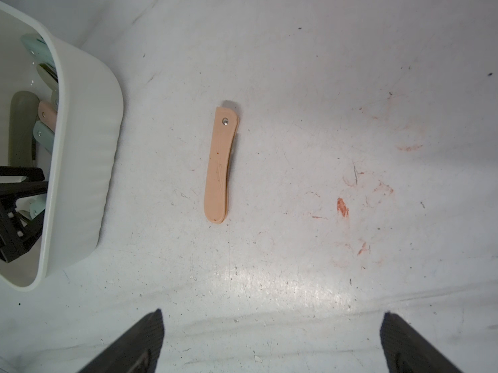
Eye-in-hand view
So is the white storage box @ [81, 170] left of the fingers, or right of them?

Left.

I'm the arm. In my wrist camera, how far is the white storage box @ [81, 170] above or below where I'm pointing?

1.5cm up.

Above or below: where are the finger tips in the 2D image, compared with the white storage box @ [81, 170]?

Below.

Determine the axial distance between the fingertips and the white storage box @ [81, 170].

Roughly 13.5cm.

